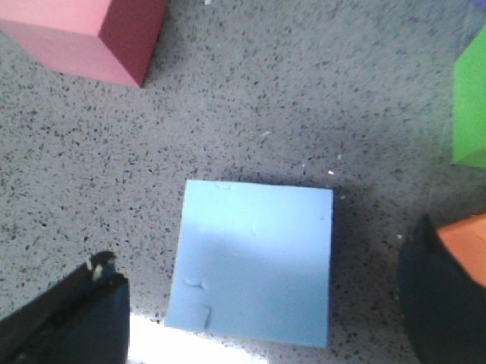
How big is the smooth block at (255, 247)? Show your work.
Actual size ≈ 5.9 cm
Opposite edges: (245, 336), (263, 184)
Size in the image = sqrt((263 - 245)^2 + (336 - 184)^2) = 153 px
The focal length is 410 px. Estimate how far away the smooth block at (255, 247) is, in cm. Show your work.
Distance = focal length * actual size / size in the image = 410 * 5.9 / 153 = 15.8 cm
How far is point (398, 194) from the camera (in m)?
0.223
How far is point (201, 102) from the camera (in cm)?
24.8
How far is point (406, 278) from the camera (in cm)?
10.9
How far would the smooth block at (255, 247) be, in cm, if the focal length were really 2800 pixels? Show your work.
Distance = focal length * actual size / size in the image = 2800 * 5.9 / 153 = 108.0 cm
